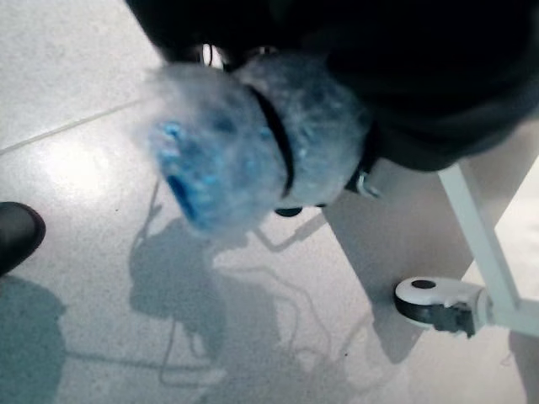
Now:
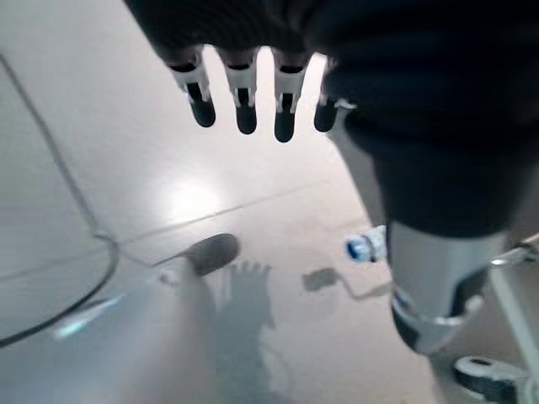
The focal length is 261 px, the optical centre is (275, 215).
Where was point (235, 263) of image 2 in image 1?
[43, 245]
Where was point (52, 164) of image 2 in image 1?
out of view
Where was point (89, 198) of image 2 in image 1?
out of view
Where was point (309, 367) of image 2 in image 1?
[222, 364]
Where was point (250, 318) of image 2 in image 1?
[103, 331]
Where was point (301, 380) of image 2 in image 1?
[213, 386]
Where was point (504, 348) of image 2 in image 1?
[439, 260]
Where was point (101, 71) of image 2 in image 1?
out of view
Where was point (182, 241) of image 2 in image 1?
out of view
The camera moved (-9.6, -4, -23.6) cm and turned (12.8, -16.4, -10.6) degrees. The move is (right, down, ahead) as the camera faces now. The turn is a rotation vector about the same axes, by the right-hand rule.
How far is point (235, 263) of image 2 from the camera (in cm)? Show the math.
Match in image 1: (43, 245)
Lens distortion: small
Corrected for the turn = (43, 245) rotated by (-12.8, 16.4, 10.6) degrees = (141, 264)
Parallax in x = 141 - 235 = -94 px
Pixels from centre = 141 - 275 = -134 px
Depth = (focal length · move right - pixels from centre · move ahead) / parallax = (261 · (-9.6) - (-134) · (-23.6)) / (-94) = (-2505.6 - 3162.4) / (-94) = -5668 / (-94) = 60.3 cm
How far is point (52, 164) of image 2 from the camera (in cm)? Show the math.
Match in image 1: out of view, so can't triangulate
Estimated depth ≈ 58.8 cm
